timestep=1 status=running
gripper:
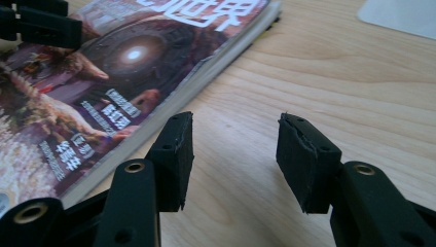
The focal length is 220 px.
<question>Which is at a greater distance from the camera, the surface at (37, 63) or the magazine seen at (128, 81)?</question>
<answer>the surface at (37, 63)</answer>
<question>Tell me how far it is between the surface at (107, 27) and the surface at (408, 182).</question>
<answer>~24.6cm</answer>
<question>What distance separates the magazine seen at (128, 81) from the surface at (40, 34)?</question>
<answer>~7.9cm</answer>
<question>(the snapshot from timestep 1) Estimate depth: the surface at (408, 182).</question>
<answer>~10.1cm</answer>
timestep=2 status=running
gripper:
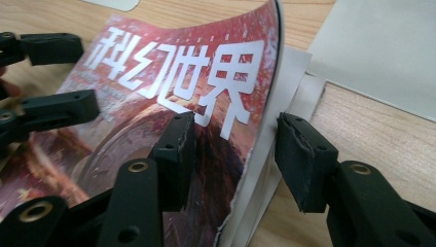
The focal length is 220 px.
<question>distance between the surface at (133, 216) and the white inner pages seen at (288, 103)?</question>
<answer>~9.7cm</answer>
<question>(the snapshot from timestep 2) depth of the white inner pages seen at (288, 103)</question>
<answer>~12.2cm</answer>
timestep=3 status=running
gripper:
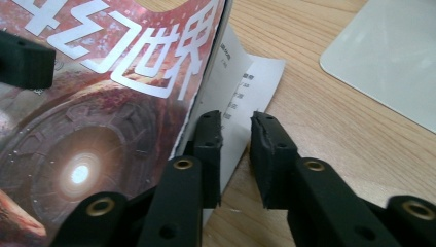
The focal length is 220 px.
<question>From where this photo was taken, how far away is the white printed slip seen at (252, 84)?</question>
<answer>~13.0cm</answer>
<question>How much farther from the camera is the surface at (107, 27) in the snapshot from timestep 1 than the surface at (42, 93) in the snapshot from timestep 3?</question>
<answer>9.2cm</answer>
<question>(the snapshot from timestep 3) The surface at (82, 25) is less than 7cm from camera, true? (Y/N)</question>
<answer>N</answer>
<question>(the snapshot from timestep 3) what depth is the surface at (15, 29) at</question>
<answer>~12.8cm</answer>
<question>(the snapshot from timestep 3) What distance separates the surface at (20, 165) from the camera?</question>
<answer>~9.8cm</answer>
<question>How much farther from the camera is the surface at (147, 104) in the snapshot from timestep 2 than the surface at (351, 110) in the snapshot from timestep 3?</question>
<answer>3.3cm</answer>
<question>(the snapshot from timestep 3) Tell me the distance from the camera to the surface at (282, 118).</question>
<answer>~11.9cm</answer>
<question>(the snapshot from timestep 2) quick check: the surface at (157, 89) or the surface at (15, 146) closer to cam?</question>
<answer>the surface at (157, 89)</answer>
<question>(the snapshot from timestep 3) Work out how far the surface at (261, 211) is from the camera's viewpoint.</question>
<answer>~10.2cm</answer>
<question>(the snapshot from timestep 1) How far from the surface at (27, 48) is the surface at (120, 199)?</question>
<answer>~23.4cm</answer>
